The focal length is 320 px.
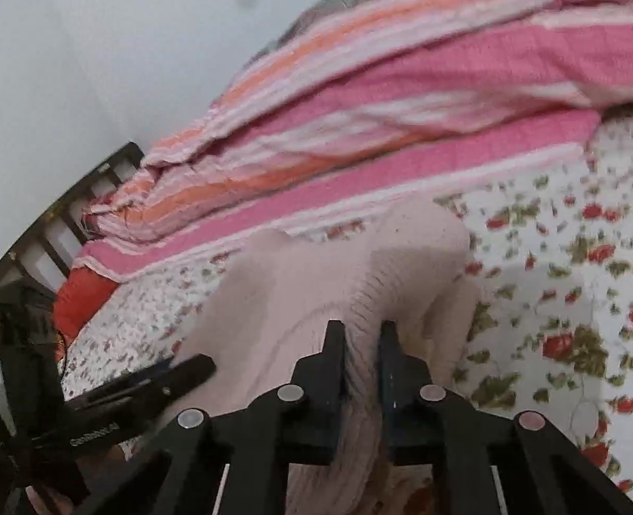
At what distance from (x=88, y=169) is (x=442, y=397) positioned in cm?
140.4

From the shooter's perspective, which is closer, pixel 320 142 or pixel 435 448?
pixel 435 448

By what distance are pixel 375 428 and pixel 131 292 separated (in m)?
0.694

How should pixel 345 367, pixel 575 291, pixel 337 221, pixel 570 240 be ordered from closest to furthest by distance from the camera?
pixel 345 367
pixel 575 291
pixel 570 240
pixel 337 221

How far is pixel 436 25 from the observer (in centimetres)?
25.8

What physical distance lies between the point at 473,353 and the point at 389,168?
0.262 metres

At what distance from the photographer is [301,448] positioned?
0.068 meters

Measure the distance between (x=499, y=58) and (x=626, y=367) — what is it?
29.2cm

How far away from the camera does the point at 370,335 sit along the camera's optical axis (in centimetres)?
11.0

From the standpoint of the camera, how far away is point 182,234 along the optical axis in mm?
657

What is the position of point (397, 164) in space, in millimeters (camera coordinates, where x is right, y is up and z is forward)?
(93, 109, 357)

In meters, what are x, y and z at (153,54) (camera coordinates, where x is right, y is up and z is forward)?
(-0.552, 0.635, 0.797)

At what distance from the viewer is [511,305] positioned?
157mm

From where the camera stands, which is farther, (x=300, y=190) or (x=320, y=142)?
(x=300, y=190)

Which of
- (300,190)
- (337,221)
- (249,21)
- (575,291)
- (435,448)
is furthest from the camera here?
(249,21)

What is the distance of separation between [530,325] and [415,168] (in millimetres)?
237

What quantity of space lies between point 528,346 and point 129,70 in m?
1.299

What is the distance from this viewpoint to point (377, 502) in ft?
0.351

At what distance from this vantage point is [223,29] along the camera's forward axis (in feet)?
2.097

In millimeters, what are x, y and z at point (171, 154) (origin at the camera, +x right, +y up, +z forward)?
(-290, 197, 567)

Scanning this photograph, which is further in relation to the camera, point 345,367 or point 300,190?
point 300,190

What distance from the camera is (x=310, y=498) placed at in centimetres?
8.3

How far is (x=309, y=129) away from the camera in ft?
1.286
